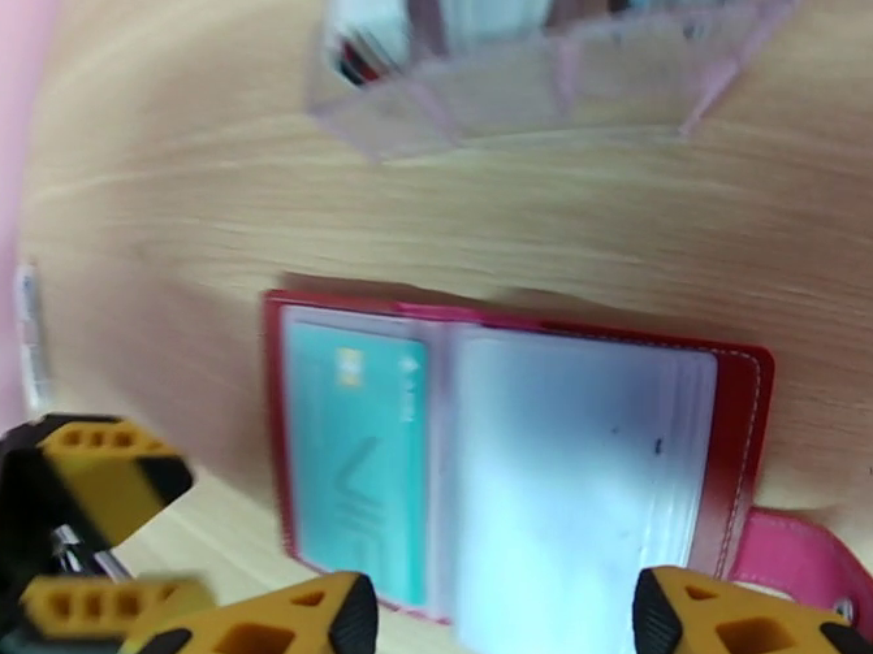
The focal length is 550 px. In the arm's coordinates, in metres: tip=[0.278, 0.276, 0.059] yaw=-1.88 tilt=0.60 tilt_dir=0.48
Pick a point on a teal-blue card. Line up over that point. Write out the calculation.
Teal-blue card: pixel (357, 462)
Spot straight below the gripper: (584, 511)
Offset right in the picture ≈ -0.071 m
Offset up in the picture ≈ 0.002 m
Picture right, in the arm's axes = (cos(yaw), sin(yaw)) = (cos(-1.88), sin(-1.88)) = (-0.304, -0.953)
Picture up, in the arm's axes = (-sin(yaw), cos(yaw)) = (0.953, -0.304)
Move = offset right × picture right + offset up × picture up = -0.071 × (-0.304, -0.953) + 0.002 × (0.953, -0.304) = (0.023, 0.067) m
Target = tip + move = (0.278, 0.276) + (0.023, 0.067) = (0.301, 0.343) m
Length of the move = √(0.023² + 0.067²) = 0.071 m
Lined up before the move (within 0.02 m)? 0.071 ≥ 0.02, so no
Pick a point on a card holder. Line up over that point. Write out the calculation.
Card holder: pixel (744, 436)
Spot straight below the gripper: (584, 511)
Offset right in the picture ≈ 0.038 m
Offset up in the picture ≈ 0.022 m
Picture right, in the arm's axes = (cos(yaw), sin(yaw)) = (cos(-1.88), sin(-1.88)) = (-0.304, -0.953)
Picture up, in the arm's axes = (-sin(yaw), cos(yaw)) = (0.953, -0.304)
Move = offset right × picture right + offset up × picture up = 0.038 × (-0.304, -0.953) + 0.022 × (0.953, -0.304) = (0.009, -0.043) m
Target = tip + move = (0.278, 0.276) + (0.009, -0.043) = (0.287, 0.233) m
Length of the move = √(0.009² + (-0.043)²) = 0.044 m
Lined up before the move (within 0.02 m)? 0.044 ≥ 0.02, so no
